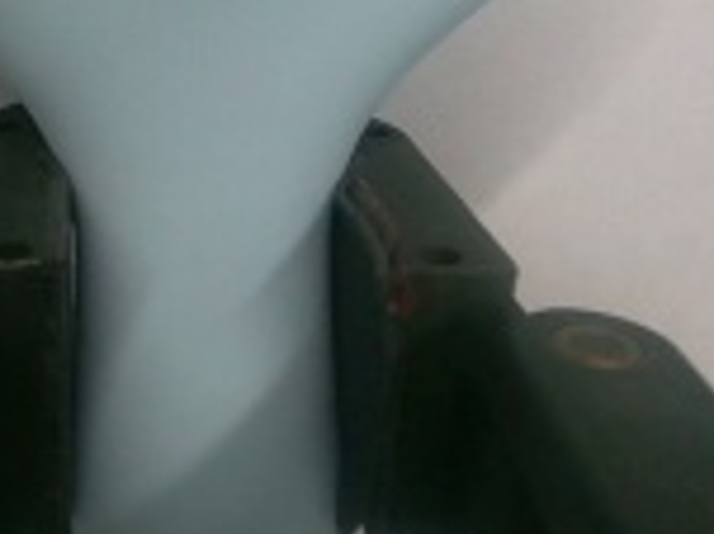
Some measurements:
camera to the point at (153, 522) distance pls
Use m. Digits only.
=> 0.080
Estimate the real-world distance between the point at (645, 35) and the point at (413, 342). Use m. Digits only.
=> 0.071
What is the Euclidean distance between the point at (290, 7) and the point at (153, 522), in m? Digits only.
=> 0.041
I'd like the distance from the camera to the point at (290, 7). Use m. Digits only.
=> 0.074
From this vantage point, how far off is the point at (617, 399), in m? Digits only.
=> 0.071
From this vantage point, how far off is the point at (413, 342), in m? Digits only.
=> 0.076
